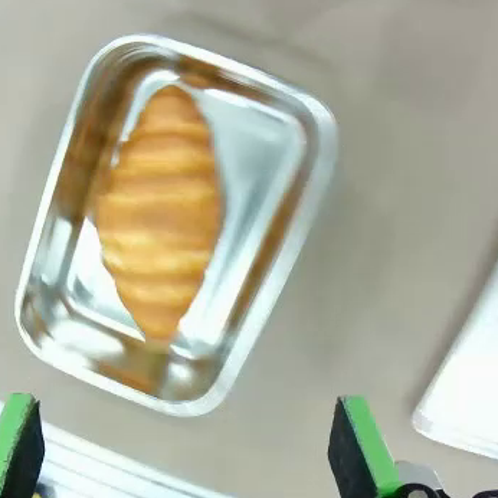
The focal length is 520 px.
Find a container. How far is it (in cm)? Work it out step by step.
Location: (272, 131)
Opposite edges: (48, 178), (288, 271)
Apparent size = √((288 - 48)² + (271 - 178)²) = 257 px
Physical size ≈ 12.9 cm
Distance from the camera = focal length × physical size / apparent size = 520 × 12.9 / 257 = 26.1 cm
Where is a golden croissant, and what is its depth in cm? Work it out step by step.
Location: (160, 202)
Opposite edges: (125, 305), (198, 111)
Apparent size = √((198 - 125)² + (305 - 111)²) = 207 px
Physical size ≈ 11.6 cm
Distance from the camera = focal length × physical size / apparent size = 520 × 11.6 / 207 = 29.1 cm
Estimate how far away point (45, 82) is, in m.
0.30
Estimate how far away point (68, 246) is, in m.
0.30
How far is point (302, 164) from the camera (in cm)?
28.2
